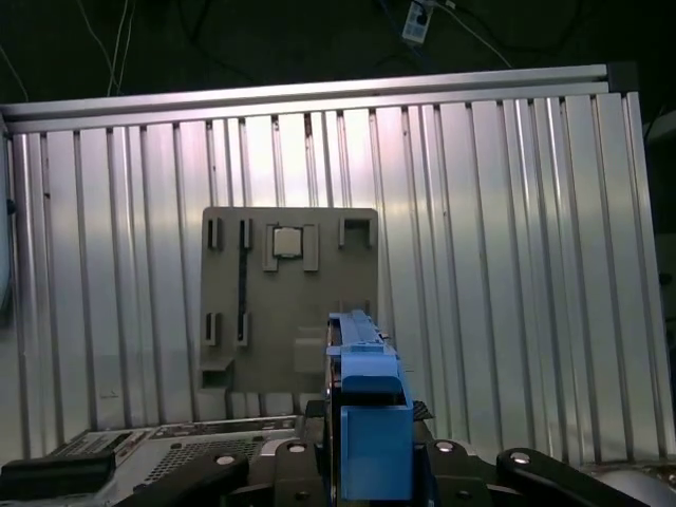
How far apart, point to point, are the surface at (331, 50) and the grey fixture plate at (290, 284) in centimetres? 112.1
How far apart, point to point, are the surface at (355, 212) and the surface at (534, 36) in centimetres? 129.2
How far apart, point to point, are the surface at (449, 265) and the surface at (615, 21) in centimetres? 144.3
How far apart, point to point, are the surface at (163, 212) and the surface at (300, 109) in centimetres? 20.8
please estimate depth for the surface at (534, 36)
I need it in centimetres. 138.3
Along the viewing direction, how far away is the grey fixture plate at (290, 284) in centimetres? 49.2
